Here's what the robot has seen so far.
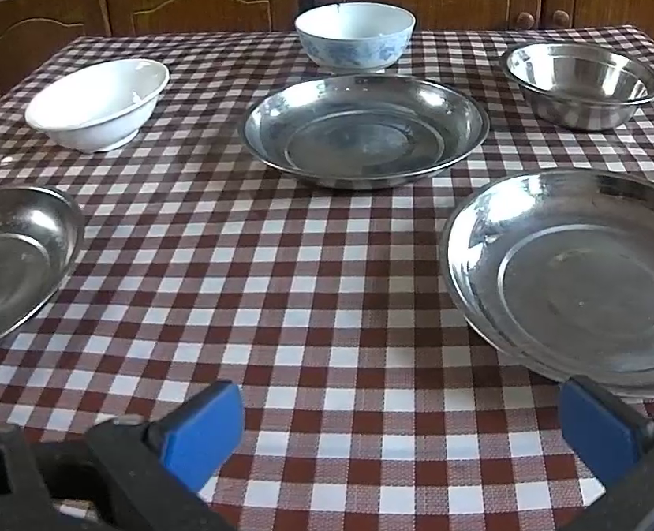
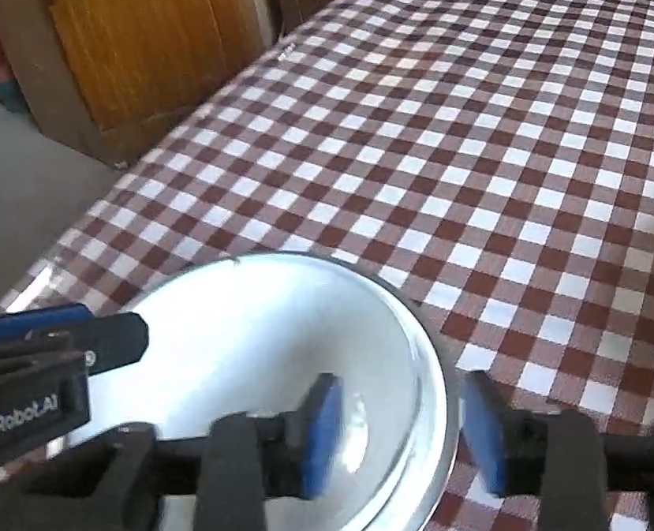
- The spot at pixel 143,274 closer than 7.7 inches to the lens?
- nope
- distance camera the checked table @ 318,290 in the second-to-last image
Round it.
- 14 inches
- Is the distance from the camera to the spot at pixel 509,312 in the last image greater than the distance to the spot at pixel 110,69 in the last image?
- nope
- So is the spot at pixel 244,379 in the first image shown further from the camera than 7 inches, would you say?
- yep
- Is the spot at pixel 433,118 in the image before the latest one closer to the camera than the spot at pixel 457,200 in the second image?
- nope
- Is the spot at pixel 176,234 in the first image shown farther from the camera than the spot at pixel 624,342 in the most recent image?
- yep
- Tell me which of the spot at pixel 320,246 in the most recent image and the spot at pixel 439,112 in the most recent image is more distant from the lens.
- the spot at pixel 439,112 in the most recent image
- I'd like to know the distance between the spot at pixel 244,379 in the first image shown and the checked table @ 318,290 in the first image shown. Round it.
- 3 inches
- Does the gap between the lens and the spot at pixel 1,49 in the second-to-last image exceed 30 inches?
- yep
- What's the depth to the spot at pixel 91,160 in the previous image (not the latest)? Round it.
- 21 inches
